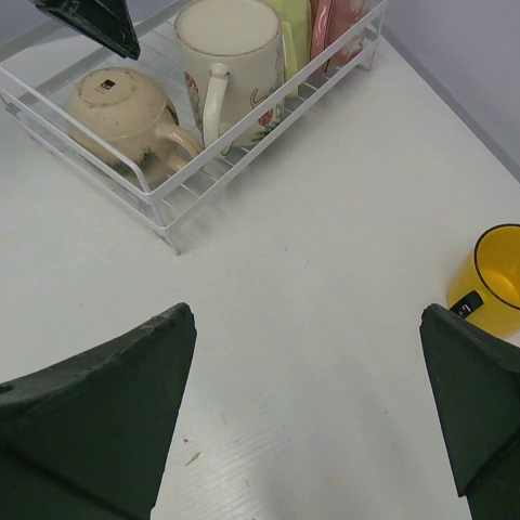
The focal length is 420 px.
To put the yellow mug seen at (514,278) where the cup is, should it go right or left in the photo? Left.
Toward the yellow mug, does the cup need to move up or down in the image? Down.
